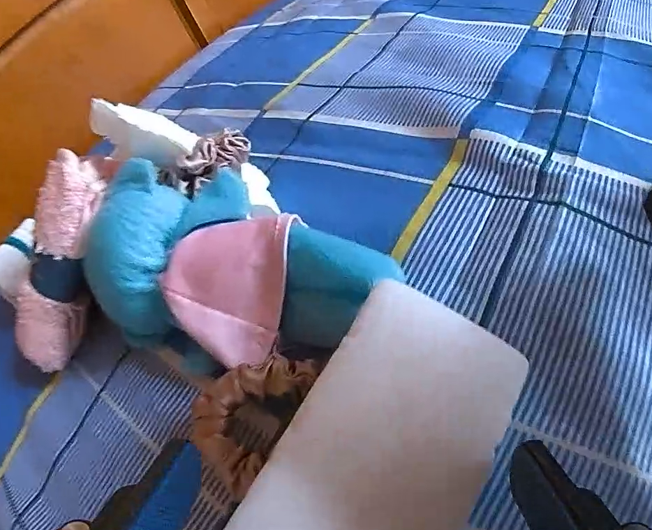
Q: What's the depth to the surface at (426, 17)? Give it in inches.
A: ~13.5 inches
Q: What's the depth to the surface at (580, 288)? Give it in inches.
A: ~5.7 inches
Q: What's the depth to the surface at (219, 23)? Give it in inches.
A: ~20.2 inches
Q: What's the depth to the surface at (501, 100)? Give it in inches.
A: ~9.1 inches
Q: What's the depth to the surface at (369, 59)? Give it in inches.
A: ~12.4 inches
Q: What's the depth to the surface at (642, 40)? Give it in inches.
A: ~9.2 inches
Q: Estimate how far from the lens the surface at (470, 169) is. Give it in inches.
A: ~8.0 inches
